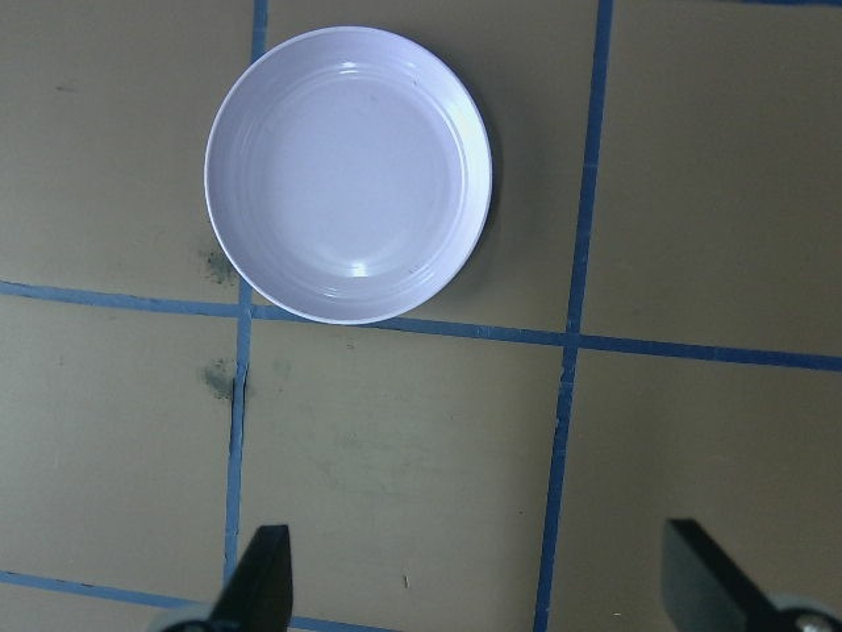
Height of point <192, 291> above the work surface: 0.0 in
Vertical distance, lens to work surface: 17.0 in
